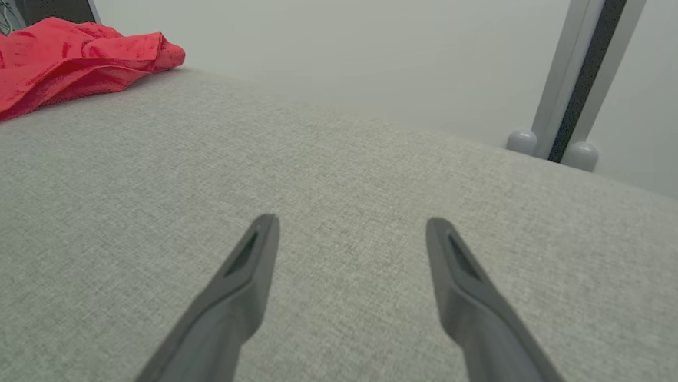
Pick the nearer of the point at x=281, y=327 and the garment seen at x=14, y=68. Reply in plain English. -> Of the point at x=281, y=327 and the garment seen at x=14, y=68, the camera is closer to the point at x=281, y=327.
Please report the distance between the lens and the grey post seen at x=587, y=49. Reply in plain English. -> In this image, the depth of the grey post seen at x=587, y=49 is roughly 17.1 inches.
how far between the garment seen at x=14, y=68 and the grey post seen at x=587, y=49
Reply in plain English. -> As the crow flies, the garment seen at x=14, y=68 to the grey post seen at x=587, y=49 is 22.8 inches.
Depth to the point at x=305, y=324, please. Reply in plain English. -> The range from the camera to the point at x=305, y=324 is 5.6 inches.
Which one is closer to the lens, the point at x=333, y=0 or the point at x=401, y=233, in this image? Reply in plain English. -> The point at x=333, y=0 and the point at x=401, y=233 differ in depth, and the closer of them is the point at x=401, y=233.
I'm checking: the point at x=344, y=327 further than 4 inches from the camera? Return a boolean. -> true
